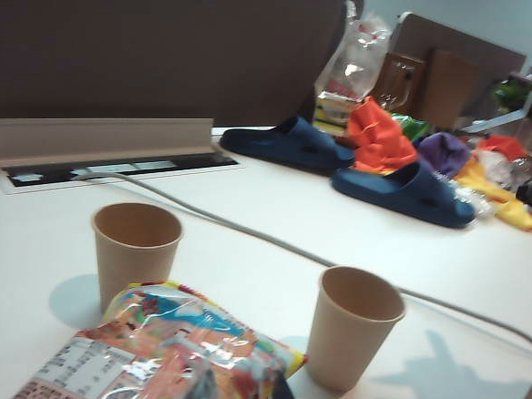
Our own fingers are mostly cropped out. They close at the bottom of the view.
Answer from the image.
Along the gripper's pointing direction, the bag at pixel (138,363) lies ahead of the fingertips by 9 centimetres.
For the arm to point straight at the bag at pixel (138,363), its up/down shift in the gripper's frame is 9 centimetres down.
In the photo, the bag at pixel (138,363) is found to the left of the gripper.
